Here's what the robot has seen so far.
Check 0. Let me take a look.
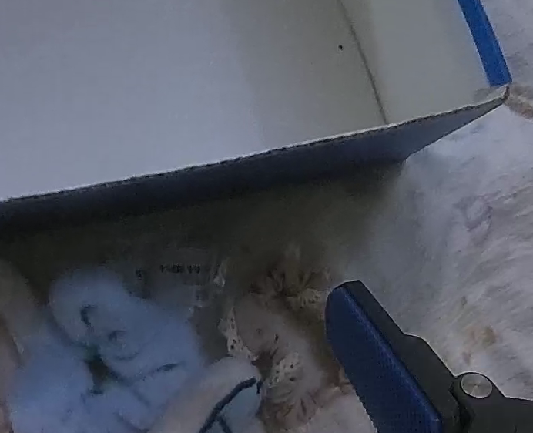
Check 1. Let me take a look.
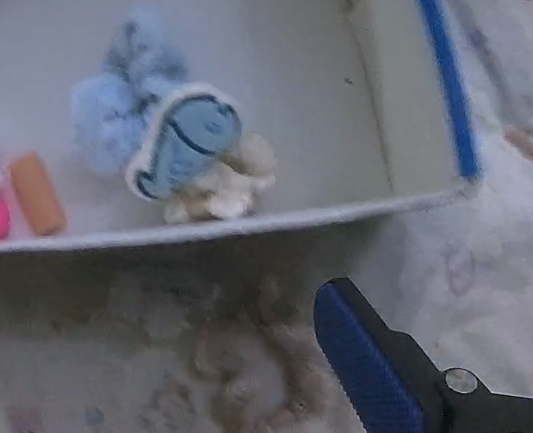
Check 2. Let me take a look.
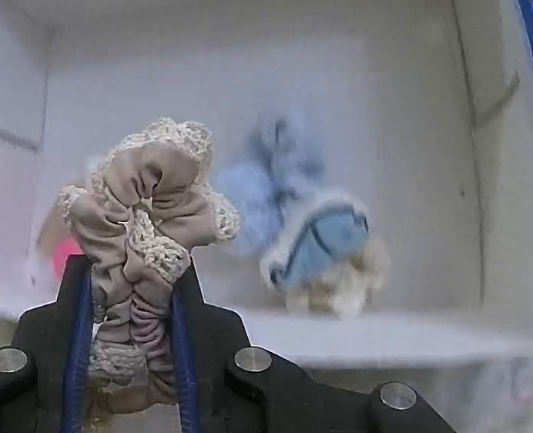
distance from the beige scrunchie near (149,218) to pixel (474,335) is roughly 16.3 centimeters
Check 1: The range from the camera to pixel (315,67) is 26.2 centimeters.
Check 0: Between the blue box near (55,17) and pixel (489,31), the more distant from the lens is the blue box near (55,17).
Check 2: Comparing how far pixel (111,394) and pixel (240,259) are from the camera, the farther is pixel (240,259).
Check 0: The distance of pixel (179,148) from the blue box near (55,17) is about 11.8 centimeters.
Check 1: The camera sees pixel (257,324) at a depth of 23.0 centimeters.
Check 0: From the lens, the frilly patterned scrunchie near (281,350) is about 20.1 centimeters away.
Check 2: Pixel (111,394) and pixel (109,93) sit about 27.9 centimeters from each other.
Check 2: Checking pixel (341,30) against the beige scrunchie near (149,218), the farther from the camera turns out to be pixel (341,30).
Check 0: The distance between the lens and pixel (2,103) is 24.5 centimeters.
